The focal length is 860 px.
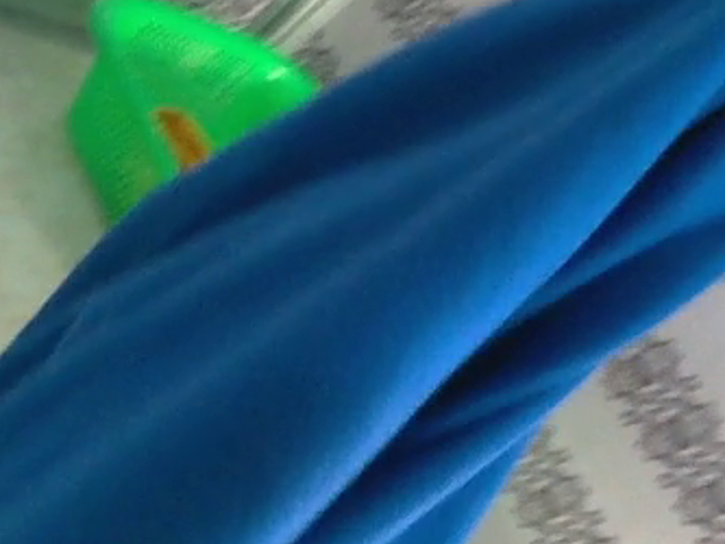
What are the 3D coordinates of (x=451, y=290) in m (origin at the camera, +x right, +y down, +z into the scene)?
(0.013, 0.003, 0.122)

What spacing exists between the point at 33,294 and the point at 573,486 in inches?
18.23

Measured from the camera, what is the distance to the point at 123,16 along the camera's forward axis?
62.5 centimetres

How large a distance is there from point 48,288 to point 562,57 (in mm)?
475

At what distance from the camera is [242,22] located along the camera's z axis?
0.880 meters

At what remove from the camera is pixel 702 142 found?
0.132 meters

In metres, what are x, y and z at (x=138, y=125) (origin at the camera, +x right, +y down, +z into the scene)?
(-0.144, -0.095, 0.570)

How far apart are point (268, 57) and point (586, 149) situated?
674 mm

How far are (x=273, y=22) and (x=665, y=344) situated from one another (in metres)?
0.493

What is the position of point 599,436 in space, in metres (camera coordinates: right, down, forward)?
(0.205, 0.142, 0.721)

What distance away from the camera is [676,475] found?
686 millimetres

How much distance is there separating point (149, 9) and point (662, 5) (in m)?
0.571

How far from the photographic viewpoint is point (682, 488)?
682 mm

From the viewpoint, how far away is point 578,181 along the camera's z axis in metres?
0.120

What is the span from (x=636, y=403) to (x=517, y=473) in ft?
0.424

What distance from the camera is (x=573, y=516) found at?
73.2 centimetres

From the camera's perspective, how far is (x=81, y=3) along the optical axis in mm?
751

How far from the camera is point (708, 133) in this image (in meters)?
0.132
